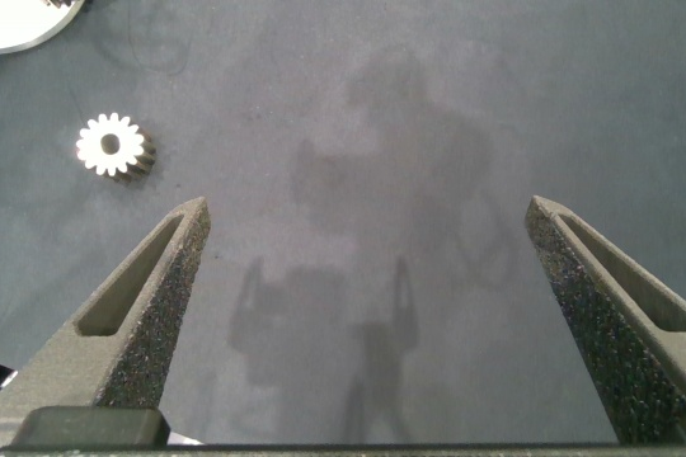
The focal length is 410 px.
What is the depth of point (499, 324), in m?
0.302
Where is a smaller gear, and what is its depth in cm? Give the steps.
Position in the image: (116, 150)
Opposite edges: (95, 169), (137, 127)
Size in the image = √((137 - 95)² + (169 - 127)²) = 59 px
Physical size ≈ 3.9 cm
Depth = focal length × physical size / size in the image = 410 × 3.9 / 59 = 27.1 cm
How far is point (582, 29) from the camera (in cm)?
32.1
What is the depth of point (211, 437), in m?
0.284
